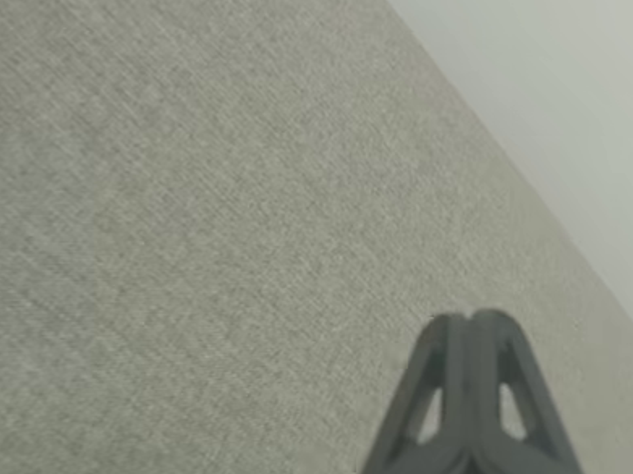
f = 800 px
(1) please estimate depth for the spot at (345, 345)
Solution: The camera is separated from the spot at (345, 345) by 25.1 centimeters.
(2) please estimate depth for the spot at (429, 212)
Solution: The camera is separated from the spot at (429, 212) by 32.7 centimeters.
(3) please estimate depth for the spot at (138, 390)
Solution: The camera is separated from the spot at (138, 390) by 19.5 centimeters.
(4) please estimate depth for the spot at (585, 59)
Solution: The camera is separated from the spot at (585, 59) by 57.1 centimeters.
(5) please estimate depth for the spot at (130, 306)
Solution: The camera is separated from the spot at (130, 306) by 20.4 centimeters.
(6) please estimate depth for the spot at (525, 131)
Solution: The camera is separated from the spot at (525, 131) by 62.0 centimeters.
